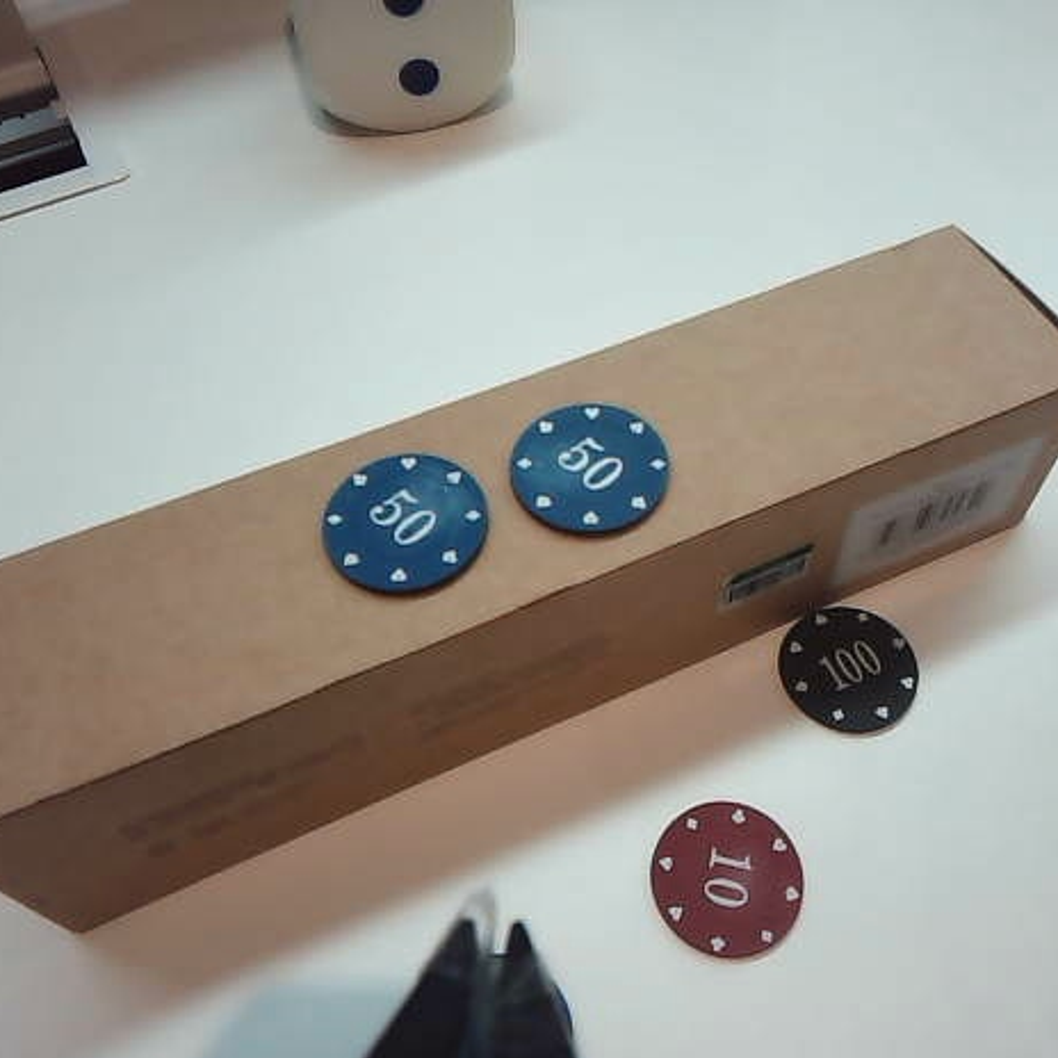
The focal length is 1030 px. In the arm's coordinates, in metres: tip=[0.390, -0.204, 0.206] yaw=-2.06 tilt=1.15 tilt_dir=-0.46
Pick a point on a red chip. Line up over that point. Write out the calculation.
Red chip: pixel (728, 879)
Spot straight below the gripper: below the image
Gap right in the image ≈ 0.035 m
Gap up in the image ≈ 0.064 m
Image right, in the arm's axes = (cos(yaw), sin(yaw)) = (cos(-2.06), sin(-2.06)) = (-0.470, -0.883)
Image up, in the arm's axes = (-sin(yaw), cos(yaw)) = (0.883, -0.470)
Move = gap right × image right + gap up × image up = 0.035 × (-0.470, -0.883) + 0.064 × (0.883, -0.470) = (0.040, -0.061) m
Goal = tip + move = (0.390, -0.204) + (0.040, -0.061) = (0.430, -0.265) m
Distance to move = √(0.040² + (-0.061)²) = 0.073 m
Lined up already (within 0.02 m)? 0.073 ≥ 0.02, so no
